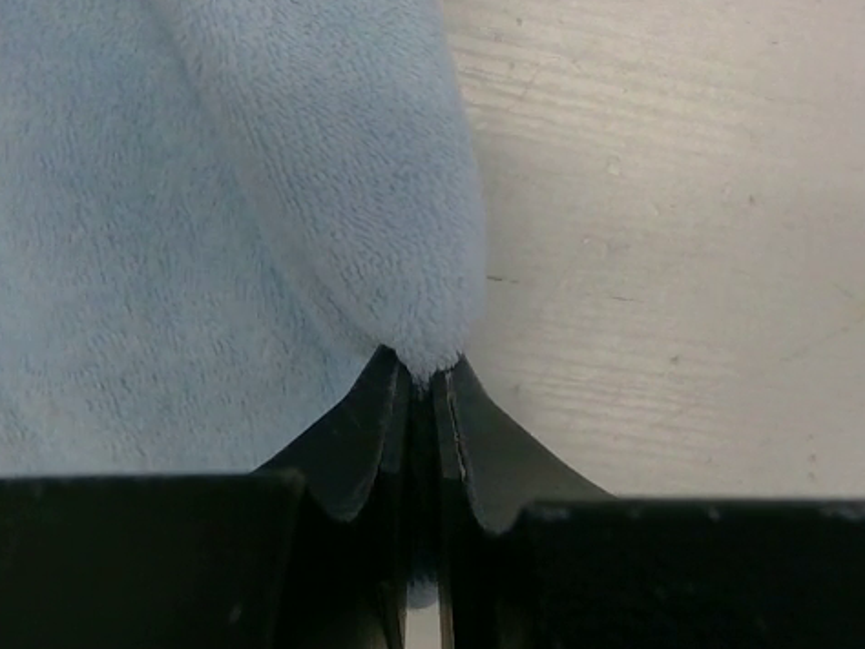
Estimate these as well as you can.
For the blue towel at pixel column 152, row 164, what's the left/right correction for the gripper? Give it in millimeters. 61 to the left
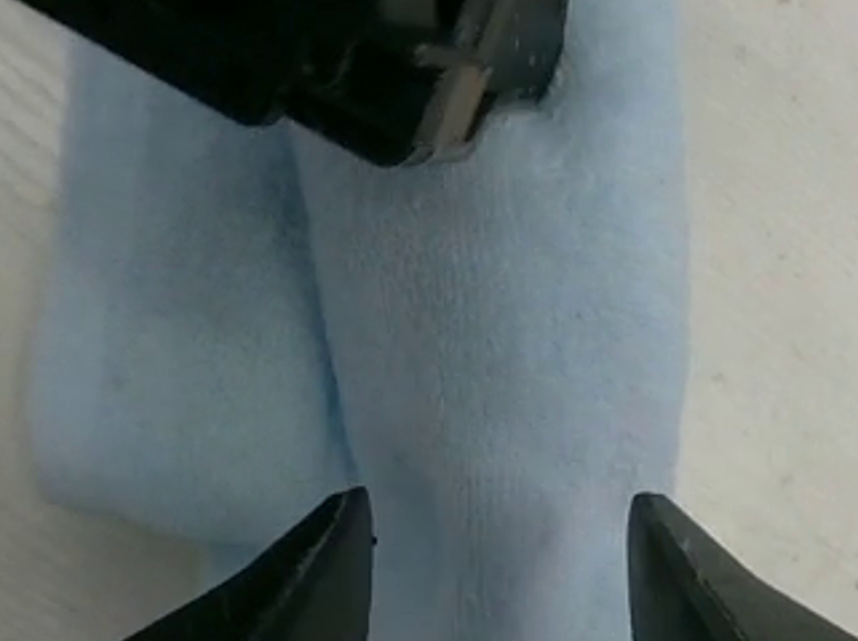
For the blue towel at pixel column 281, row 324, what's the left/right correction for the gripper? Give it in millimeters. 45 to the left
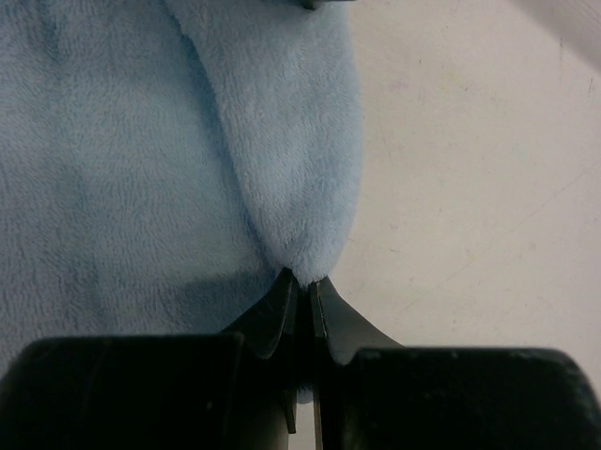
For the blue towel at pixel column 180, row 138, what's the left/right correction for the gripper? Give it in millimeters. 47 to the left
